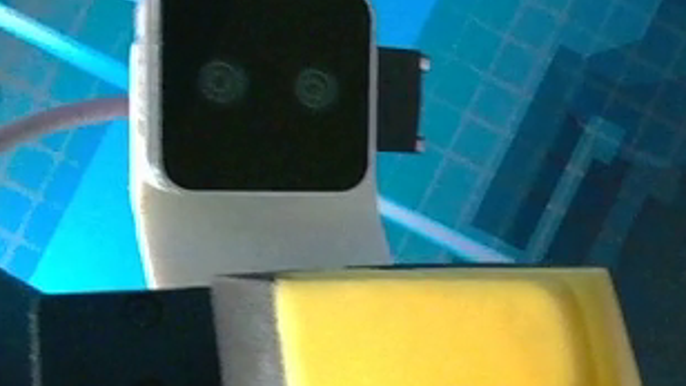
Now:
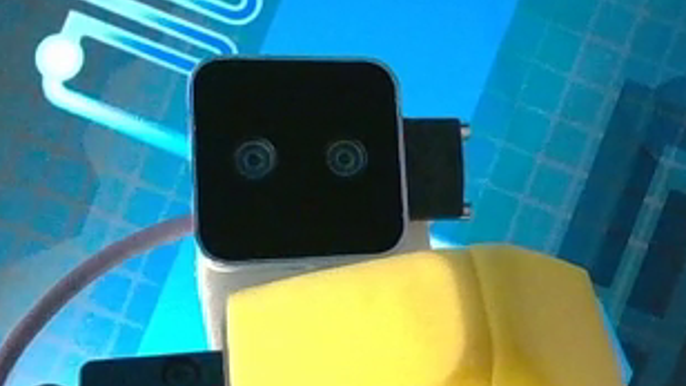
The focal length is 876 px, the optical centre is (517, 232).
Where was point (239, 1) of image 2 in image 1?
out of view
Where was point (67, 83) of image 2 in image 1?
out of view
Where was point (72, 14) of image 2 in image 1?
out of view
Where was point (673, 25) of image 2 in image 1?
out of view
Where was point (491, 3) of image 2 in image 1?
out of view
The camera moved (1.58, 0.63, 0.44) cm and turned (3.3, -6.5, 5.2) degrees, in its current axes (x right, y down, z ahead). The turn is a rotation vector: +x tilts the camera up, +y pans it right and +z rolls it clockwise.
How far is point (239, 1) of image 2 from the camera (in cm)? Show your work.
Same point in image 1: out of view, so can't triangulate
Estimated depth ≈ 75.2 cm
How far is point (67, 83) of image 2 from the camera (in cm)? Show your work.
Same point in image 1: out of view, so can't triangulate
Estimated depth ≈ 74.5 cm
